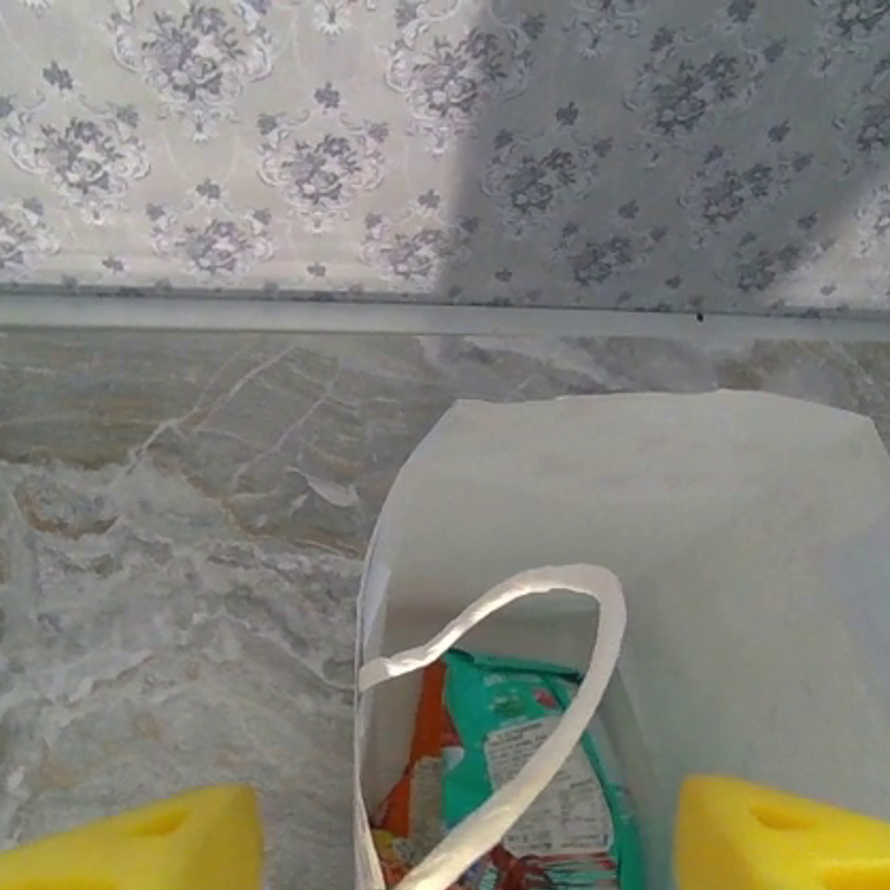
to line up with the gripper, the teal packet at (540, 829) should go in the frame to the left.
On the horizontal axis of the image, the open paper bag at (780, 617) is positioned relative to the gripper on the right.
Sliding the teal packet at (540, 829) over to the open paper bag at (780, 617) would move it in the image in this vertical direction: up.
